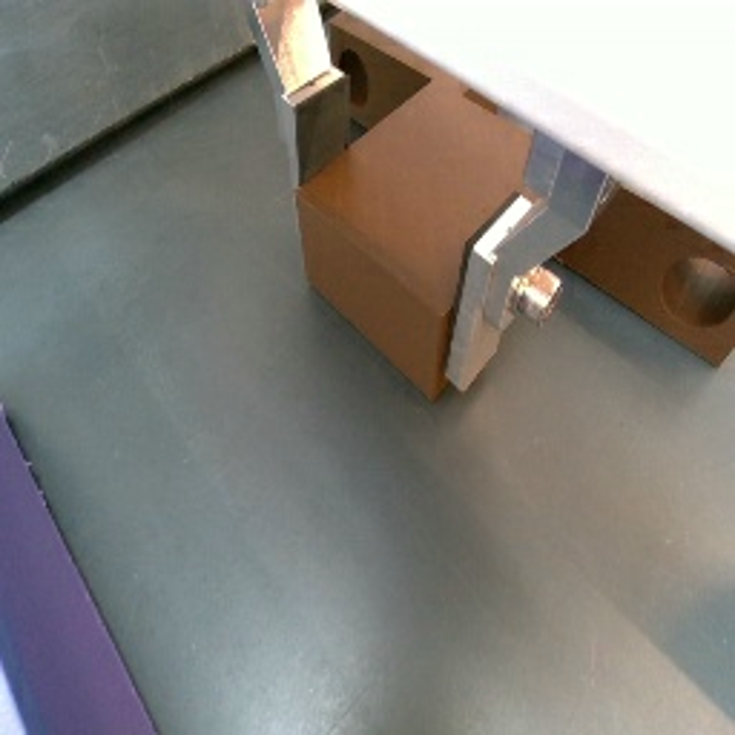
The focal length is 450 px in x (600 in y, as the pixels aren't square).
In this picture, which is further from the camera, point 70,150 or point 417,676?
point 70,150

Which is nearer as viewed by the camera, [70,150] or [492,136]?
[492,136]

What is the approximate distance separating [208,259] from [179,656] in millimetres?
110

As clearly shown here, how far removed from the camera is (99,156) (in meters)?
0.216

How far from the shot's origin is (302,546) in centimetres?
12.2

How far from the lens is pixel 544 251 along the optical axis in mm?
105

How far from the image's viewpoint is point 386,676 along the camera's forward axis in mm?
106

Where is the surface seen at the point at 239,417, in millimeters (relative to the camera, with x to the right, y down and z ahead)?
(-37, 11, 142)

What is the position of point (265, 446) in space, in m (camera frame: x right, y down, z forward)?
(-0.028, 0.017, 0.137)

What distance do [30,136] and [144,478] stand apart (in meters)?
0.144

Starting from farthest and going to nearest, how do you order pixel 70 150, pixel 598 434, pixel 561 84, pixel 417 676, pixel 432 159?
pixel 70 150, pixel 432 159, pixel 598 434, pixel 417 676, pixel 561 84

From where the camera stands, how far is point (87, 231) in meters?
0.189

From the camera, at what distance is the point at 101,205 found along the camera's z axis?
0.197 metres

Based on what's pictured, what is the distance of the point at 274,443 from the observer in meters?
0.137

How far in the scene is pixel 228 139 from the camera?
21.7cm

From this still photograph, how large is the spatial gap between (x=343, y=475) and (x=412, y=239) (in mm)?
61

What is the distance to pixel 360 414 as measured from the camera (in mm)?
140

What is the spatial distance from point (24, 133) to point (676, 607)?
269mm

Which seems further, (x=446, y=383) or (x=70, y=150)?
(x=70, y=150)

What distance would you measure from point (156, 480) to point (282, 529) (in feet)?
0.134

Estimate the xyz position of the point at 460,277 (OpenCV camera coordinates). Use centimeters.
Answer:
(2.9, -2.0, 13.0)

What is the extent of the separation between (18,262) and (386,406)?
159mm

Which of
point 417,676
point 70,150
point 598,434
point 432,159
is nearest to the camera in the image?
point 417,676
